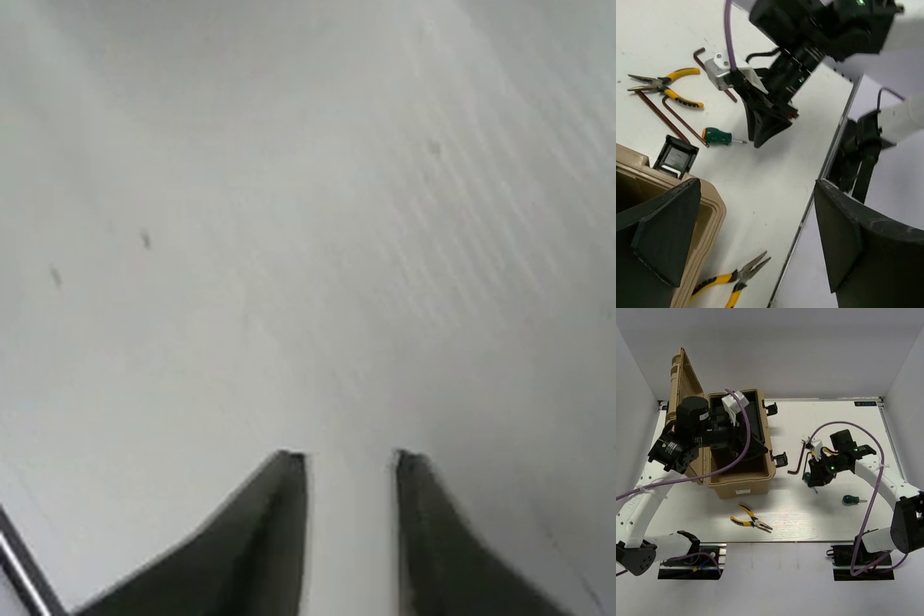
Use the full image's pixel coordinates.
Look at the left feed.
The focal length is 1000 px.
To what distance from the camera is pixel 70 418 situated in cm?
30.5

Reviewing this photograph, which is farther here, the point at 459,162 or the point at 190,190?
the point at 190,190

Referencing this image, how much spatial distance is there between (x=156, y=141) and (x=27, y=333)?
0.076 metres

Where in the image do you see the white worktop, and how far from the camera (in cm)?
[215, 121], 26.6 cm

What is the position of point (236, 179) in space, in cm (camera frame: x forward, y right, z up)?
(26.6, -1.8, 3.3)

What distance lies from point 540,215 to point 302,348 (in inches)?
2.86

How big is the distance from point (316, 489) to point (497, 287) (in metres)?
0.076

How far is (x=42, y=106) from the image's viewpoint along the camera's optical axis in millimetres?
292

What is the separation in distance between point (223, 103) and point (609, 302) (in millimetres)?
111

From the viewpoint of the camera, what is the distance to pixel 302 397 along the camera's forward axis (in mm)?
267

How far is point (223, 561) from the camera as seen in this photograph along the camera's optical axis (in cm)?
9.9

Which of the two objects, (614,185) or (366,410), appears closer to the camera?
(614,185)

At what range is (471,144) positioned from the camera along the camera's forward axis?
235mm

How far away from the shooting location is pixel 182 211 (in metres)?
0.275

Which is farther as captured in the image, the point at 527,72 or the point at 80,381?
the point at 80,381

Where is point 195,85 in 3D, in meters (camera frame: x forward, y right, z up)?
(0.268, -0.029, 0.058)

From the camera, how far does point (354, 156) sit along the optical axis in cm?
24.9

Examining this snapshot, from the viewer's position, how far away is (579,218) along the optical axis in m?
0.225
